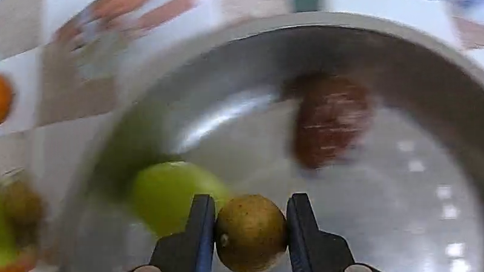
1. On the horizontal interval spanning the centers of the green fruit located at [175, 196] and the dark wrinkly fruit located at [331, 126], which end, left or right, is the dark wrinkly fruit located at [331, 126] at?
Right.
2. If a tracker's offset is estimated x minus true x (rightward positive), and it put the estimate on the green fruit located at [175, 196] when the truth was the dark wrinkly fruit located at [331, 126], is the offset negative or positive?
Negative.
